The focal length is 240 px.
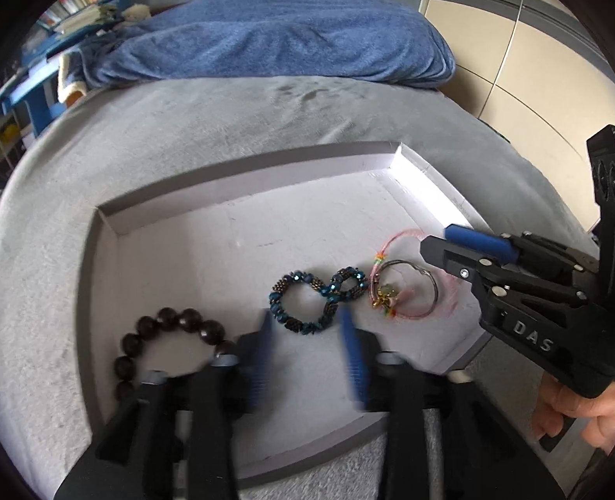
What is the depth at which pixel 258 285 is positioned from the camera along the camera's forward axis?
0.15m

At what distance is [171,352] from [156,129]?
316 mm

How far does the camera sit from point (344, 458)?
0.297 feet

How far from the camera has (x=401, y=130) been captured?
1.145 ft

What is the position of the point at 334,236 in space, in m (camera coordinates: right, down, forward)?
(0.021, -0.010, 0.179)

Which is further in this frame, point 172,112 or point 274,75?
point 274,75

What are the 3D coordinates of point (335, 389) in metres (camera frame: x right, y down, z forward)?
(0.015, 0.076, 0.115)

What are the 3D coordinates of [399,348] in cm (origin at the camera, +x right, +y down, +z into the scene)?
(5.7, 6.0, 13.2)

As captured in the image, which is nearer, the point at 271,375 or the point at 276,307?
the point at 271,375

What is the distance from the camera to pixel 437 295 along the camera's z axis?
0.500 ft

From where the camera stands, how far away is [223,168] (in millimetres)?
167

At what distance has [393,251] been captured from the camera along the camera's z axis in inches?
6.99

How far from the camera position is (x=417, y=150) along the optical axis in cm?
31.2

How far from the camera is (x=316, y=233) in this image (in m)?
0.18

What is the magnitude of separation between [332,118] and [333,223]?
0.755ft

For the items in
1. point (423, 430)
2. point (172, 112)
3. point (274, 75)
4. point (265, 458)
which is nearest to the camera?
point (423, 430)

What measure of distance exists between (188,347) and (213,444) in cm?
8.8

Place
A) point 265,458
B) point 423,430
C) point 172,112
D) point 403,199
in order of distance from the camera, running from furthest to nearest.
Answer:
point 172,112
point 403,199
point 265,458
point 423,430

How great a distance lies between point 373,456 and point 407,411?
0.260 ft

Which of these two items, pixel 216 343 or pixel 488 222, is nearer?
pixel 216 343

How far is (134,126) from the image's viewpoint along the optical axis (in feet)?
0.91

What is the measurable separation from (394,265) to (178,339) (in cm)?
15.3

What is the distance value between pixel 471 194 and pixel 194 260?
1.080 feet
